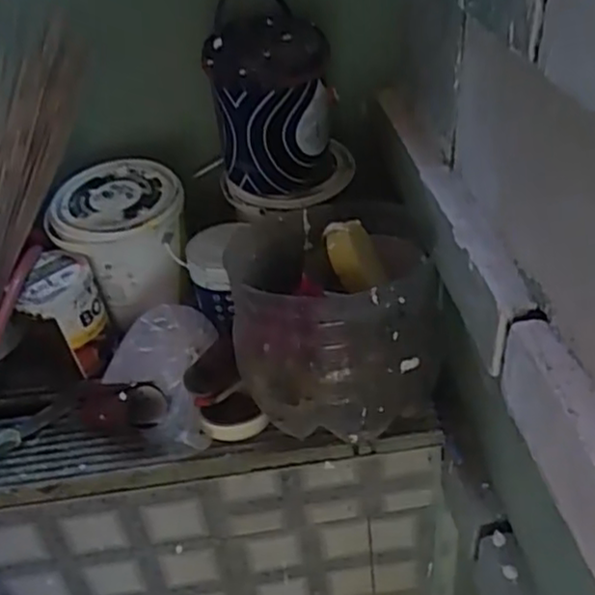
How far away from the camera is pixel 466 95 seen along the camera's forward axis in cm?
70.8

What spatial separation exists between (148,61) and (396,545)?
28.91 inches

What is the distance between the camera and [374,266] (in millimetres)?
792

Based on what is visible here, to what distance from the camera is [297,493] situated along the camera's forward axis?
86.5cm

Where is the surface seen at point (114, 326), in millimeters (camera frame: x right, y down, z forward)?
(-257, 41, 1001)

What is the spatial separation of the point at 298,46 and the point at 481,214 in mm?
321

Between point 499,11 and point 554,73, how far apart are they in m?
0.079

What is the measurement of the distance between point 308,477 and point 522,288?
1.223 feet

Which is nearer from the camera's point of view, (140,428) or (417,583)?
(140,428)

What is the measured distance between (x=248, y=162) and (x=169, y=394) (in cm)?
30.6

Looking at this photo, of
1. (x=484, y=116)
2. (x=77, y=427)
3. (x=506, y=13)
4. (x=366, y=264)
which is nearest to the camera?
(x=506, y=13)

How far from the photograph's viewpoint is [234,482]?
84.1 centimetres

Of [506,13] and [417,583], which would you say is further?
[417,583]

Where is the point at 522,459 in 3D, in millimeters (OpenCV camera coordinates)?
(251, 181, 776)

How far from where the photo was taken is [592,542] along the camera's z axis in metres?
0.460

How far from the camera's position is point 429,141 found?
886 mm

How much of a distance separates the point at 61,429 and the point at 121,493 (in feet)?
0.406

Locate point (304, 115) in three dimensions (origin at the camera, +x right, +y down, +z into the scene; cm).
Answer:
(0.8, -21.3, 84.3)

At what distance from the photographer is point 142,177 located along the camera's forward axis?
974mm

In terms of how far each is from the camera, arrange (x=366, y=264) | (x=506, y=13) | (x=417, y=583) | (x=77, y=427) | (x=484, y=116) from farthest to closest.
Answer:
1. (x=417, y=583)
2. (x=77, y=427)
3. (x=366, y=264)
4. (x=484, y=116)
5. (x=506, y=13)

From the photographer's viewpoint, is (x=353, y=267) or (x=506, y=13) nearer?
(x=506, y=13)

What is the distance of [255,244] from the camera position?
0.872 metres

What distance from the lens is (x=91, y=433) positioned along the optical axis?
88.4 cm
